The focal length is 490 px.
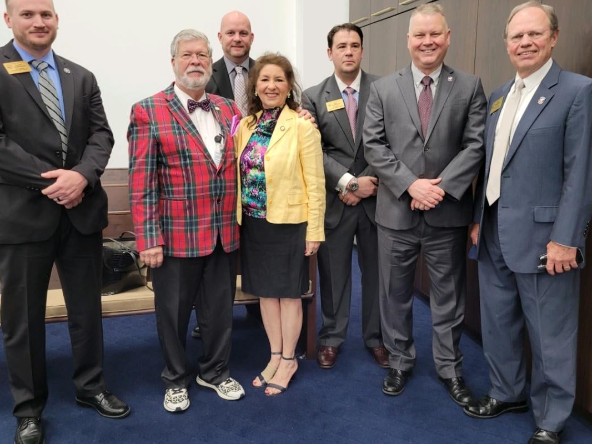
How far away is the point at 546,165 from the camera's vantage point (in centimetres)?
189

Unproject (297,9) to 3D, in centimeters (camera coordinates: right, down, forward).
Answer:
(2, -204, 470)

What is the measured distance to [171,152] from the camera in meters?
2.04

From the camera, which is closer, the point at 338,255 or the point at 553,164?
the point at 553,164

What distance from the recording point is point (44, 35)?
6.25 feet

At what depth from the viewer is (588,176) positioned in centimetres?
180

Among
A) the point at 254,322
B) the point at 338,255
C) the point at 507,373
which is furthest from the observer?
the point at 254,322

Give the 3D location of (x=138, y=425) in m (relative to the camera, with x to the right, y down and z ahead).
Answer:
(-0.70, 0.90, 2.21)

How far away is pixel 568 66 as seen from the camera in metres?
2.23

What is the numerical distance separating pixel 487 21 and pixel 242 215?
183 centimetres

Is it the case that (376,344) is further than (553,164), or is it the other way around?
(376,344)

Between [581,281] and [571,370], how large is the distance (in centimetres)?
45

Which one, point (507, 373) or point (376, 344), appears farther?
point (376, 344)

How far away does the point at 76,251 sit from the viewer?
211 centimetres

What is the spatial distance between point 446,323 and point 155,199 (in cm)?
147

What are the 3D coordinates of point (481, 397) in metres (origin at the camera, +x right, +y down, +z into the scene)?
(0.89, 0.84, 2.41)

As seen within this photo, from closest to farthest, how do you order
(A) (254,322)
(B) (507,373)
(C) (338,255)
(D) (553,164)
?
(D) (553,164) < (B) (507,373) < (C) (338,255) < (A) (254,322)

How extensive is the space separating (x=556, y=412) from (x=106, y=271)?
2.16 metres

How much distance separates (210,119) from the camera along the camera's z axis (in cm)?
217

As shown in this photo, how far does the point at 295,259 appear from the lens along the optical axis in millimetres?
2344

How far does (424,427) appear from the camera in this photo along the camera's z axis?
2.20m

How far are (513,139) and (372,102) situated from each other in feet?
2.21

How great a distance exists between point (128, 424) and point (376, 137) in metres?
1.72
